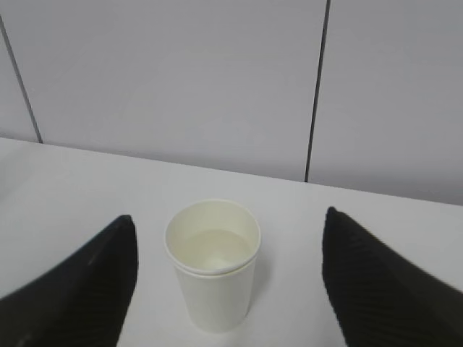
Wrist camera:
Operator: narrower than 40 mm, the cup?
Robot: no
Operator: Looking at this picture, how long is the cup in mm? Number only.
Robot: 102
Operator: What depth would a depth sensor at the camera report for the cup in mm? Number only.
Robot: 311
